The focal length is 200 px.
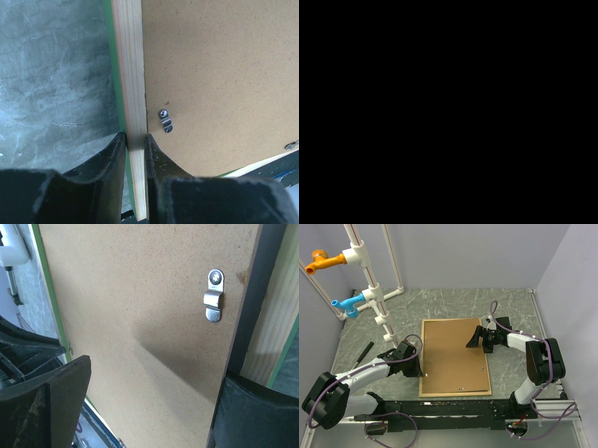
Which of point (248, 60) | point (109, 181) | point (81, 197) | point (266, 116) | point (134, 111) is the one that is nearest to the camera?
point (81, 197)

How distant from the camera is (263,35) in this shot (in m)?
0.154

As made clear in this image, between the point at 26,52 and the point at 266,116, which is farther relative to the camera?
the point at 266,116

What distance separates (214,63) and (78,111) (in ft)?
0.339

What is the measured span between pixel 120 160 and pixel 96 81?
0.180ft

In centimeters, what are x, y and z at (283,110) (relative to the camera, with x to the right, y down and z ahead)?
(14.1, -0.1, 21.4)

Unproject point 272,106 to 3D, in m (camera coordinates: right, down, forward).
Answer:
(0.123, -0.005, 0.203)

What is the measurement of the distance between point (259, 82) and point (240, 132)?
52mm

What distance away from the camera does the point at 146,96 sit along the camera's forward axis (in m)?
0.140

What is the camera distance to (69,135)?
5.55 inches

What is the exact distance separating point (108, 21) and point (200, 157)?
0.495ft

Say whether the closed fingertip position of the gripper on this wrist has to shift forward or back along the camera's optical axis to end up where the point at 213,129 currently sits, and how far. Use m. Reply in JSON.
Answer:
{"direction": "forward", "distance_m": 0.038}

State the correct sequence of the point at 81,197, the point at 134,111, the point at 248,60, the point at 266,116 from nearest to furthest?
1. the point at 81,197
2. the point at 134,111
3. the point at 248,60
4. the point at 266,116

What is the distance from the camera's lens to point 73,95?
0.421ft

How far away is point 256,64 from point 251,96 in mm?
30

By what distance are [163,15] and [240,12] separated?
0.190ft

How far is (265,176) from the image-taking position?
1.041 feet

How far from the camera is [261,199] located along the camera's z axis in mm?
32

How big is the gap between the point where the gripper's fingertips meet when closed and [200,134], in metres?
0.066

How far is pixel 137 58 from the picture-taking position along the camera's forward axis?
4.49 inches

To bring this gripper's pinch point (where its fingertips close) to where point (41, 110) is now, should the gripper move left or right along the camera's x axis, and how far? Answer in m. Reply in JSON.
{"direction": "left", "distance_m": 0.058}

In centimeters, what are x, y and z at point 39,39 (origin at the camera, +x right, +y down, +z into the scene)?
(-5.8, -3.9, 10.5)

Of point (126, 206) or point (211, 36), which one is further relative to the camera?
point (126, 206)

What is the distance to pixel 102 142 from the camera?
0.513 feet

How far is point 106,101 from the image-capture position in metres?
0.140

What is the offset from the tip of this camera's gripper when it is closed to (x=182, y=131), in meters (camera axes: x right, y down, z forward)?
(0.038, -0.002, 0.024)

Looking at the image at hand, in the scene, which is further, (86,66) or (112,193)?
(86,66)
